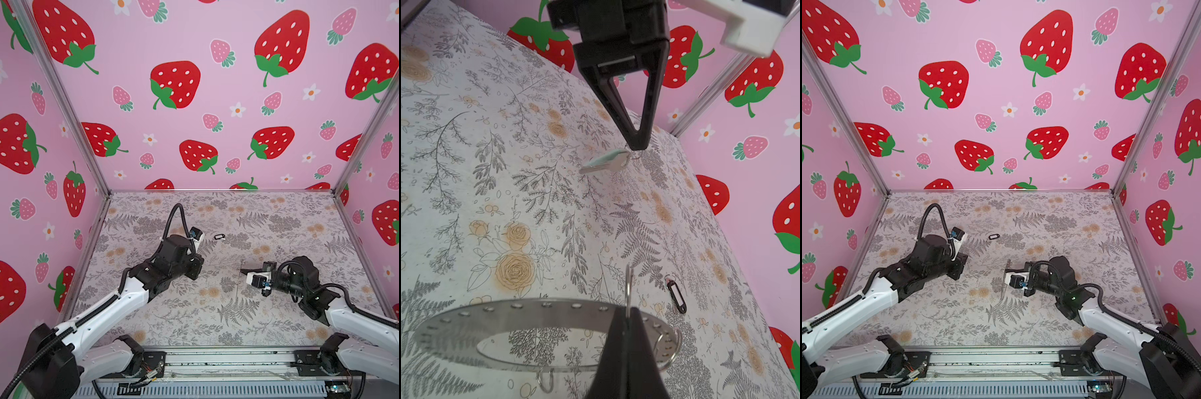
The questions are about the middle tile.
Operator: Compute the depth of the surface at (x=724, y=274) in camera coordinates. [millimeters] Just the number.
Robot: 466
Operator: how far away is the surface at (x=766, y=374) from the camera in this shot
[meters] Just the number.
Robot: 0.36
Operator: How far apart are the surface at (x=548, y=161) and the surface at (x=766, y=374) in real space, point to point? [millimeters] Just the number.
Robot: 508
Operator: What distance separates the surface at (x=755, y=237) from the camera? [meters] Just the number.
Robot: 0.54
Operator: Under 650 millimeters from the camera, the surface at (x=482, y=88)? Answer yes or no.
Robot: Yes
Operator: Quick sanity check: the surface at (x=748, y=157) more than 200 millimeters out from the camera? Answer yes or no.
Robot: Yes
